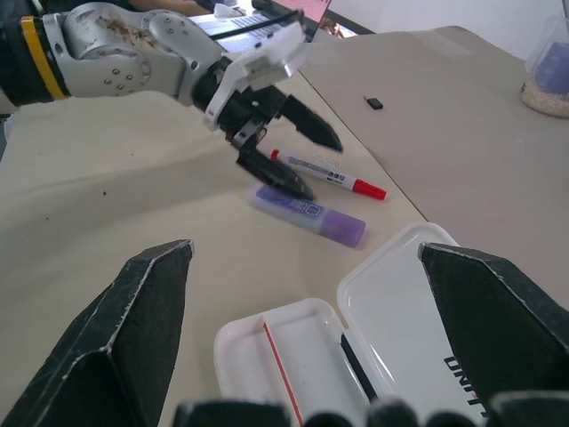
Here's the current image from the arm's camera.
- How far from the camera would you say pixel (225, 84) is, in cm?
= 28.1
- Can you tell if pixel (36, 82) is closer to the camera than pixel (74, 176)? (Y/N)
= Y
- What's the depth of pixel (312, 228) in this frame, in cm?
= 31.5
- What's the distance to pixel (221, 98) from the camera position, in cm?
= 28.7
- Work out how far pixel (468, 259) is from the camera's viewpoint. In cm, please.
= 7.9
